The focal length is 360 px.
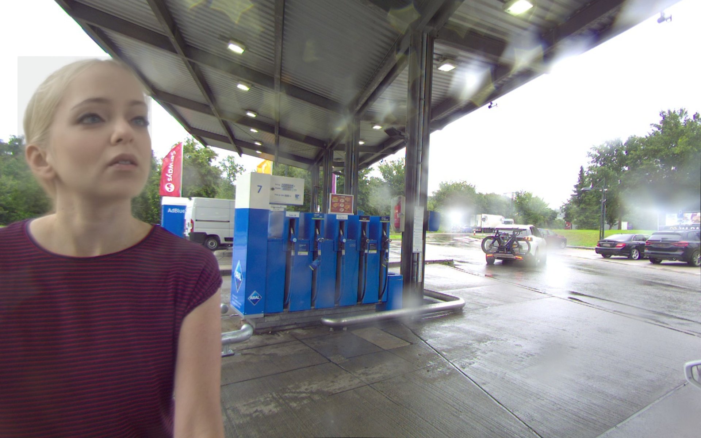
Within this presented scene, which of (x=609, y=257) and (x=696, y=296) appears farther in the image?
(x=609, y=257)

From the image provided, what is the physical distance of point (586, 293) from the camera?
7.81 meters

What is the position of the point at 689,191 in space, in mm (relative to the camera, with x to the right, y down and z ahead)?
(42809, -3735, 45722)

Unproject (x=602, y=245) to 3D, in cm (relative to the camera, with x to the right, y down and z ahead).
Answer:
(1422, 132, 2053)

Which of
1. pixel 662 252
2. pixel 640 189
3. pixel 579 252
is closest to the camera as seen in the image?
pixel 662 252

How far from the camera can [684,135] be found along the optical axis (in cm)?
4089

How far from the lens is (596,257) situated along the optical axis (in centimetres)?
1854

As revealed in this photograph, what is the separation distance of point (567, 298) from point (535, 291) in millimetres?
691

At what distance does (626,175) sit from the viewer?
1821 inches

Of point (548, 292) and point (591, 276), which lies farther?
point (591, 276)

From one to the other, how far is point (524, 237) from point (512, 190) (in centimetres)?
7242

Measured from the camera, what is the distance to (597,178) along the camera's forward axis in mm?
49560

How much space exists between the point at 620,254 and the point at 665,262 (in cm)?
438

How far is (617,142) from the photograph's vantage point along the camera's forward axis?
48855mm

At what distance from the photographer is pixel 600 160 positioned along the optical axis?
51833 mm

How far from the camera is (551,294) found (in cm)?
764

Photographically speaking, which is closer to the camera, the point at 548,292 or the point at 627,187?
the point at 548,292

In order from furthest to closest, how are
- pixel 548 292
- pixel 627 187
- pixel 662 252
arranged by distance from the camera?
pixel 627 187 → pixel 662 252 → pixel 548 292

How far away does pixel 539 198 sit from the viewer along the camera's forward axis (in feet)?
256

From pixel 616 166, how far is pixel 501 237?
1890 inches

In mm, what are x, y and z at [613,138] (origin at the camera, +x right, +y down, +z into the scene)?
(35491, -10920, 49102)

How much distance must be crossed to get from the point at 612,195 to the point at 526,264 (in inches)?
1887

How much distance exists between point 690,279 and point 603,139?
152 ft
